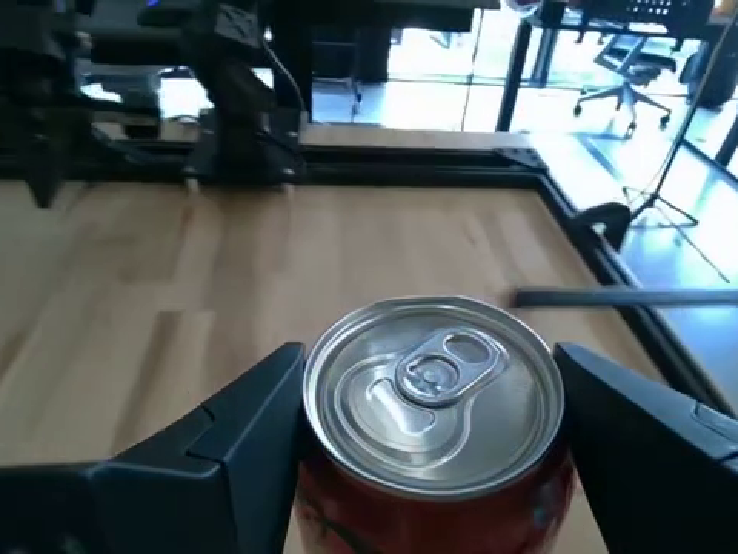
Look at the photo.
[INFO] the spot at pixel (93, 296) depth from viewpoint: 43.5 cm
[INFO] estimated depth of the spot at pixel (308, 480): 9.2 cm
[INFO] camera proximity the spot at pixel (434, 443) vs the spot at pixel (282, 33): the spot at pixel (434, 443)
